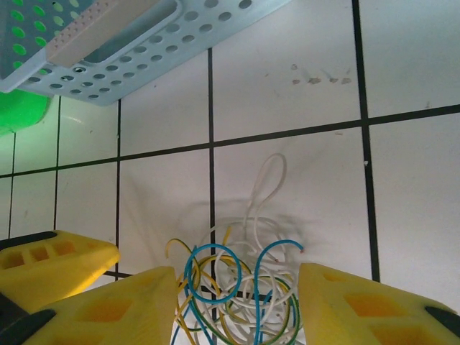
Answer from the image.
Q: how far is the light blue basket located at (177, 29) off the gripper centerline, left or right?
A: left: 36 millimeters
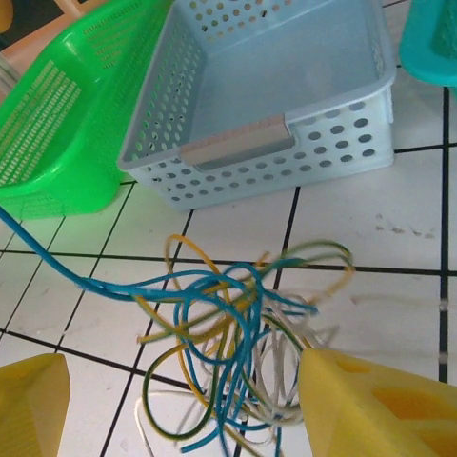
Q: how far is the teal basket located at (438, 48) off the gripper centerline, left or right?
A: right: 130 millimeters
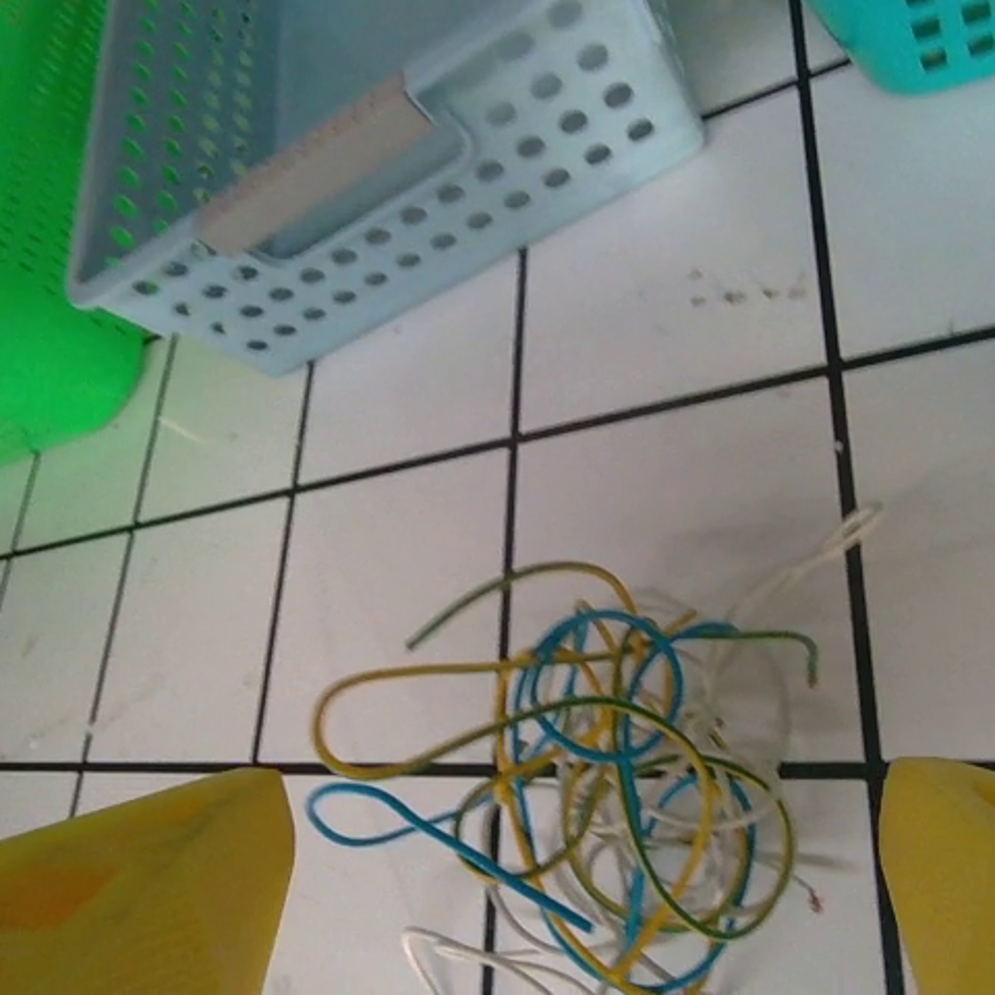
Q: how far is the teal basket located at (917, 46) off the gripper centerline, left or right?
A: right: 84 millimeters
